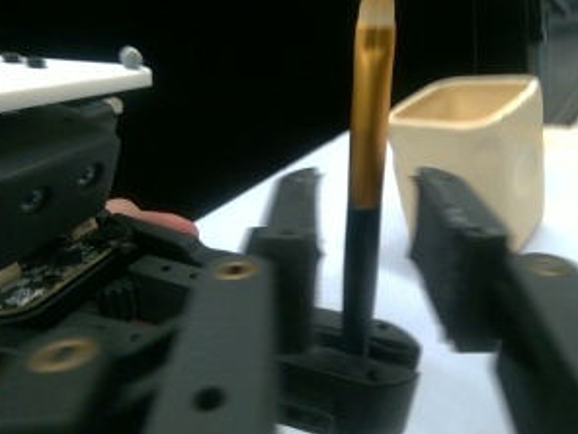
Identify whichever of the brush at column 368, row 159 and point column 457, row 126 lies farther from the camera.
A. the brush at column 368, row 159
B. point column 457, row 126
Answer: B
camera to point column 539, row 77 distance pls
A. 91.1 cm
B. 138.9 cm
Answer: B
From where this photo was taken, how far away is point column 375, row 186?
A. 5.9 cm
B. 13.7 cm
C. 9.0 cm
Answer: C
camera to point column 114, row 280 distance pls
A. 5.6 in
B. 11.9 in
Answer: A
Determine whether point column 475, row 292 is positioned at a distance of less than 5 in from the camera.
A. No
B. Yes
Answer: B
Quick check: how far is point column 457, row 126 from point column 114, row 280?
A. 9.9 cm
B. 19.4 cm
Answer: B
